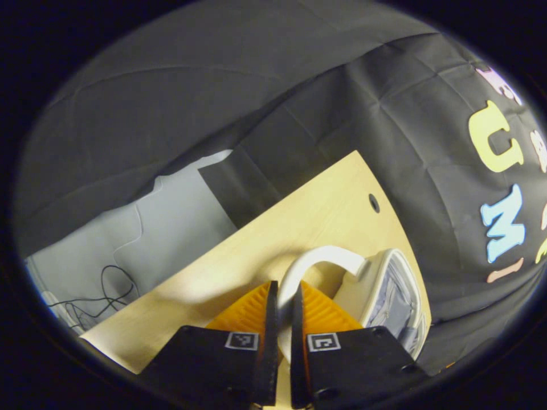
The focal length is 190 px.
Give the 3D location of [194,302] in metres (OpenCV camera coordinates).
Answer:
(-0.063, 0.085, 0.114)

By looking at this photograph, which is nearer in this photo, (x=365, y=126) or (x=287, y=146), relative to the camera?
(x=365, y=126)

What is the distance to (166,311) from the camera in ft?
0.318

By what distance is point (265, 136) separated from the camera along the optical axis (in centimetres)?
106.3

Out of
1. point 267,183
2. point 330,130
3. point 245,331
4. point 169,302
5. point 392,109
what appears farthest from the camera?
point 267,183

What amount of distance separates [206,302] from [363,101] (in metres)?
0.932

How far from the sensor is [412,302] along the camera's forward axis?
0.739 ft

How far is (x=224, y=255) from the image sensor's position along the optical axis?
150 millimetres

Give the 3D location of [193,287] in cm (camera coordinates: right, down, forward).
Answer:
(-6.5, 7.4, 12.1)

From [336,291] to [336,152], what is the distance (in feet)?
2.675

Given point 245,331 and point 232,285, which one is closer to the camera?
point 245,331

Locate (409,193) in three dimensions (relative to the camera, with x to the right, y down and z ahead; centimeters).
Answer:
(62.8, -6.6, 67.2)

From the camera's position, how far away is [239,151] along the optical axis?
4.001 ft

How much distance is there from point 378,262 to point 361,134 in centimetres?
76.9

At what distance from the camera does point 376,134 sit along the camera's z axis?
67.1cm

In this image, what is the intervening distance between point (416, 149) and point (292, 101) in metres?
0.694

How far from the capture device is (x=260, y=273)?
159 millimetres

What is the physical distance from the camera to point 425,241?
26.84 inches

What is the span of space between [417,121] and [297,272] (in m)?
0.856

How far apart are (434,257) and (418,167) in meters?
0.574

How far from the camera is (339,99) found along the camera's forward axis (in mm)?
698

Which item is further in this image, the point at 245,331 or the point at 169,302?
the point at 169,302

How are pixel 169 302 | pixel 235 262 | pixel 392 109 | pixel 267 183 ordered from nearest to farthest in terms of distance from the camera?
pixel 169 302 < pixel 235 262 < pixel 392 109 < pixel 267 183
